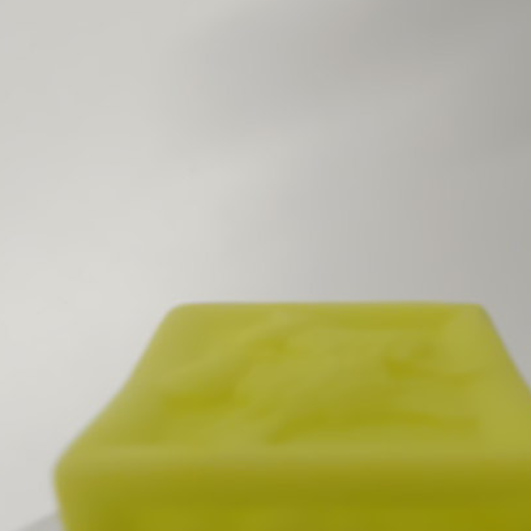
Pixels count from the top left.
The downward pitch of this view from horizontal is 74°.
